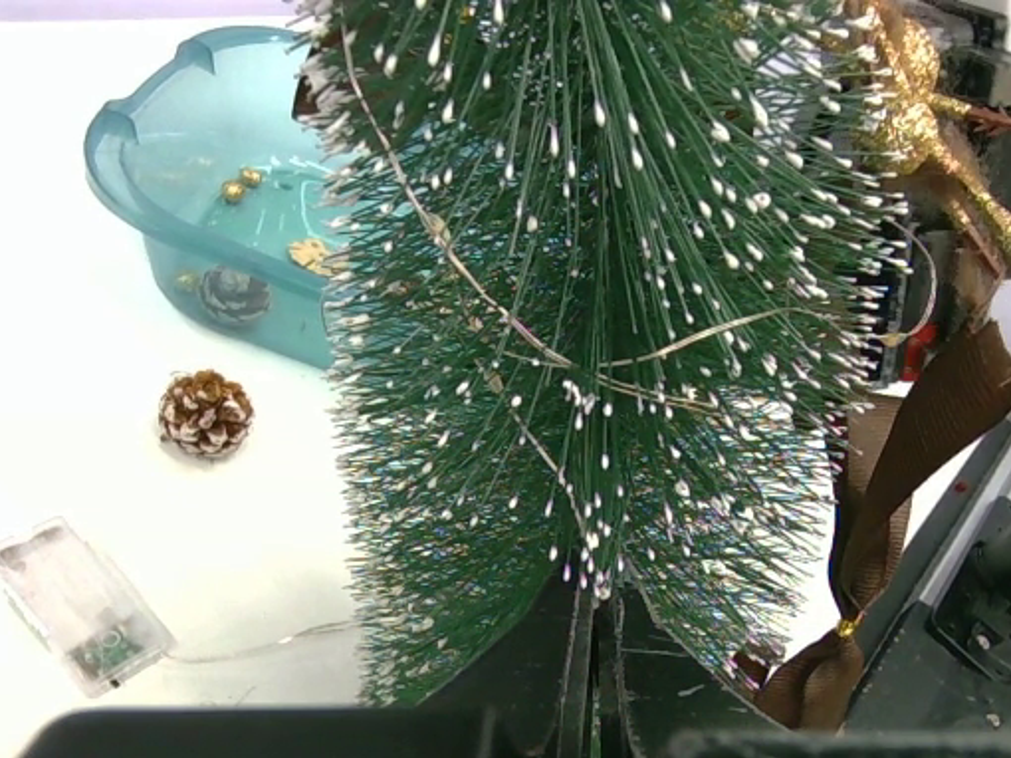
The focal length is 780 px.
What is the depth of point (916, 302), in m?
0.22
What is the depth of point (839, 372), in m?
0.13
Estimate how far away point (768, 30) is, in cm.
10.8
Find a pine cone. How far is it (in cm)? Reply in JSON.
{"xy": [207, 407], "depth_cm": 37.7}
